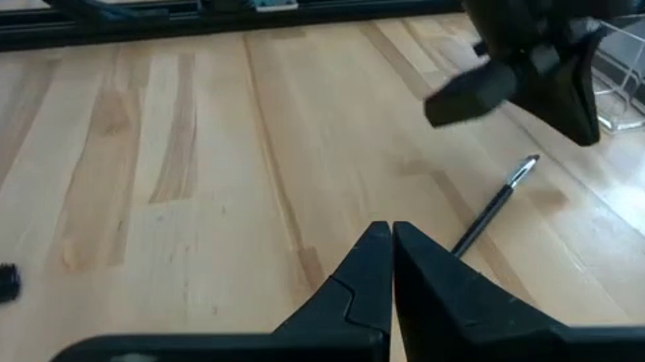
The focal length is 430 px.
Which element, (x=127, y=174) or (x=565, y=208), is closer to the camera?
(x=565, y=208)

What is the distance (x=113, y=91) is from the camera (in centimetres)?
40.8

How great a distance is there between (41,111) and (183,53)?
147 millimetres

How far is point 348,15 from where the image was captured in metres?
0.531

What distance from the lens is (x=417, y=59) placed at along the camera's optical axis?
453mm

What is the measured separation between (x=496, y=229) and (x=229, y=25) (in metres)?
0.389

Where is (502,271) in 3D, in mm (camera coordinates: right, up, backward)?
(105, -53, -244)

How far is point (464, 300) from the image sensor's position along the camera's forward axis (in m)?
0.066

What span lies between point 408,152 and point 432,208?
6.3 centimetres

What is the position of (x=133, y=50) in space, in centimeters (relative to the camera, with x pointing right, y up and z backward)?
(-20.3, 14.1, -47.5)

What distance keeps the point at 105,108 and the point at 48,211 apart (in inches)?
4.98

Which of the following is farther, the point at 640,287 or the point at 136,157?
the point at 136,157

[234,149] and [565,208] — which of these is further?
[234,149]

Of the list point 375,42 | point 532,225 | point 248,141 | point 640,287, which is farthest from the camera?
point 375,42

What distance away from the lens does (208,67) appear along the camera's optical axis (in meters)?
0.444

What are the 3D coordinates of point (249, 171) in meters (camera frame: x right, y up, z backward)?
(-0.052, 0.007, -0.317)

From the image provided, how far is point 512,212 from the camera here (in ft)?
0.918

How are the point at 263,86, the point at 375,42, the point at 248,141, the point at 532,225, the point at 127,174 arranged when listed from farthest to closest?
the point at 375,42 > the point at 263,86 > the point at 248,141 > the point at 127,174 > the point at 532,225

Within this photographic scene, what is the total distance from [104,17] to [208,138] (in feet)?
0.796

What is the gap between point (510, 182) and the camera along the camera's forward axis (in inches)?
11.72

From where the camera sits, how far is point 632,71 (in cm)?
34.0

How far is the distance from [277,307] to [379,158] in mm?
143

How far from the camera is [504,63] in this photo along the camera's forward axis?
0.250 m
